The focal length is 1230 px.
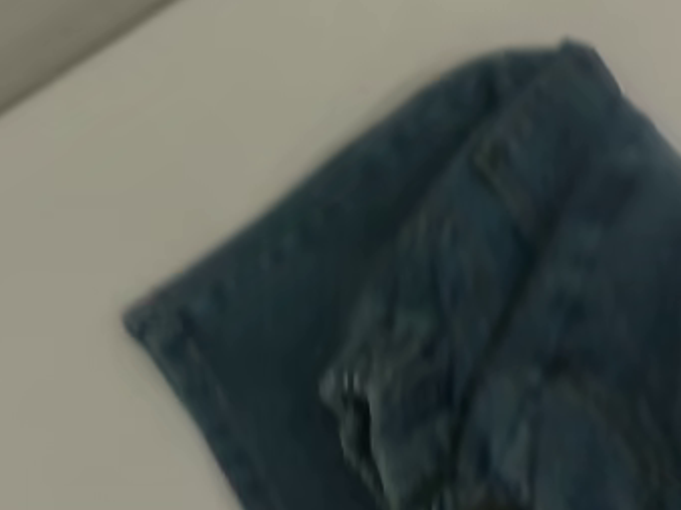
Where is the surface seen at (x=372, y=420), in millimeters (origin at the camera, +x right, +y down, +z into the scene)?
(14, 70, 514)

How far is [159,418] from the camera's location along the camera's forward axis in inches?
23.67

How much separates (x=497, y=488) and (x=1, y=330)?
0.27 metres

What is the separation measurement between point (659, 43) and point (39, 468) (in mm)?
389

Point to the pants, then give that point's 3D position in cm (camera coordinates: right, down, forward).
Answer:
(531, 344), at (8.8, 4.1, 56.4)

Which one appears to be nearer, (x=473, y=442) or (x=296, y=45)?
(x=473, y=442)

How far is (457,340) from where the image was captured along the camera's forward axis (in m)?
0.55

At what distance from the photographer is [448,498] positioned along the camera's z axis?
50.6 centimetres

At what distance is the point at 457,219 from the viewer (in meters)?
0.56

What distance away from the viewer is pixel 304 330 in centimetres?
60.3

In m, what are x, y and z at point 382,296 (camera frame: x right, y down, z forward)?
(0.019, 0.018, 0.549)

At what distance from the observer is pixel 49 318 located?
62.3 cm

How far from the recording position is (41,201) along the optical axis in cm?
64.7

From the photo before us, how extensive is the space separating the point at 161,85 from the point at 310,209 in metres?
0.12

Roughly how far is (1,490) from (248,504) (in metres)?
0.12

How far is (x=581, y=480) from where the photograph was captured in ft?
1.72
